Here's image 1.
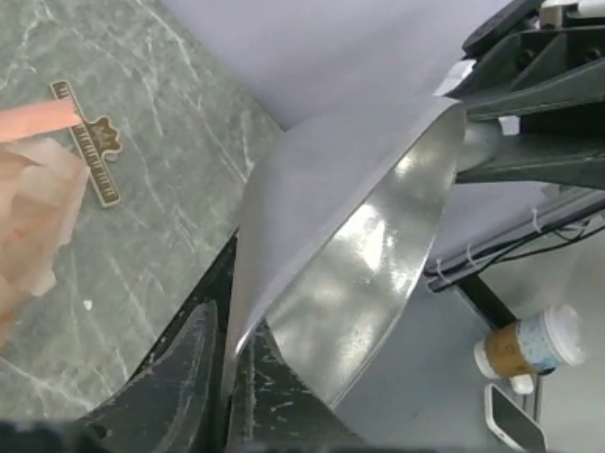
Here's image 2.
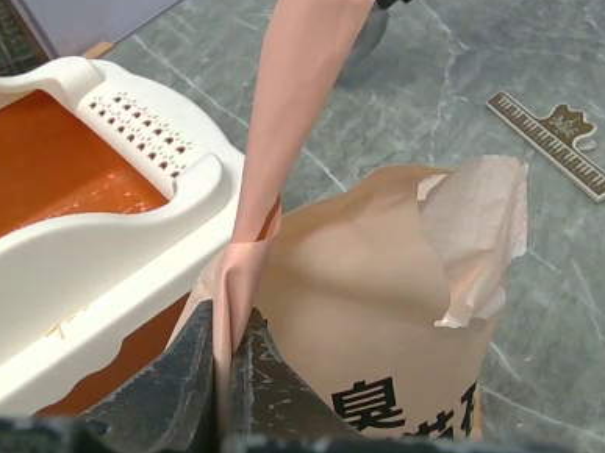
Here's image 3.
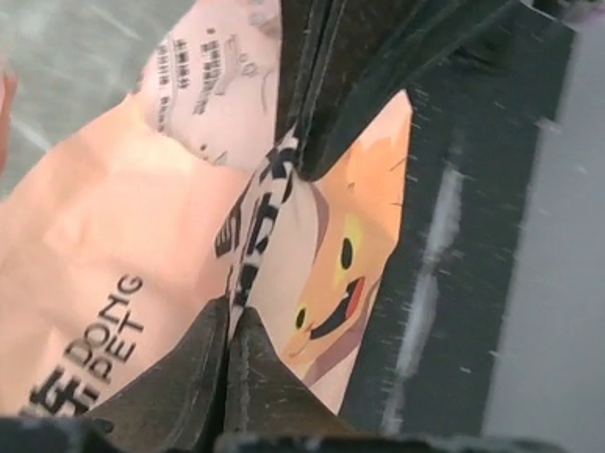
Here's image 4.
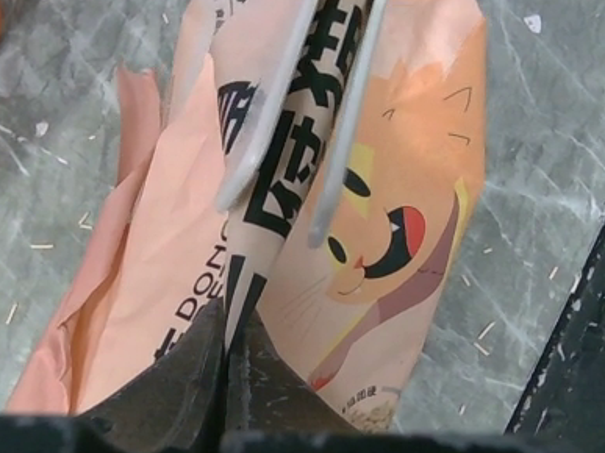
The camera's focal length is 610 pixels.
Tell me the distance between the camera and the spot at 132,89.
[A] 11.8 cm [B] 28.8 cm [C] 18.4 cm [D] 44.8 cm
[B]
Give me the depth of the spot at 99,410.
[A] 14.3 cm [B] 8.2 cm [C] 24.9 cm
[B]
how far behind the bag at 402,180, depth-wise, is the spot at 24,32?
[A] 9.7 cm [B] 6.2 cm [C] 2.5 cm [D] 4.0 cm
[A]
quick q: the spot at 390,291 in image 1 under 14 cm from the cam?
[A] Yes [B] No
[B]
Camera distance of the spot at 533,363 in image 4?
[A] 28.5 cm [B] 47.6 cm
[A]
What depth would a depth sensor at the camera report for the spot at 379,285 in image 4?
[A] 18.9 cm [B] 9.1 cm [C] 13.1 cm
[A]
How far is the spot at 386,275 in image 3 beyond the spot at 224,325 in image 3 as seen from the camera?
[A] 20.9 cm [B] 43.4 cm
[A]
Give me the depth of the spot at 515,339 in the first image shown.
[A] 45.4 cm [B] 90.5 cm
[B]
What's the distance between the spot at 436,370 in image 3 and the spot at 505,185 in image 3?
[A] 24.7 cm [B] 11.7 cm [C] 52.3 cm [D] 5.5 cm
[B]
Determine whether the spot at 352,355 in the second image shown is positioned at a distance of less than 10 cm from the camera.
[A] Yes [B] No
[B]
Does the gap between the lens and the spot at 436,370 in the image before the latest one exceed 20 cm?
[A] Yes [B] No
[A]
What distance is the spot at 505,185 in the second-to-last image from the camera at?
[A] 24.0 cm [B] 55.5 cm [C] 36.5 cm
[C]
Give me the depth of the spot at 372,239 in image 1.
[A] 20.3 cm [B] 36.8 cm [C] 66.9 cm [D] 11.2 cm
[A]
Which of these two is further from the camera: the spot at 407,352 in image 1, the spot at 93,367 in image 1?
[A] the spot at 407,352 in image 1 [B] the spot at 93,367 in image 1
[A]
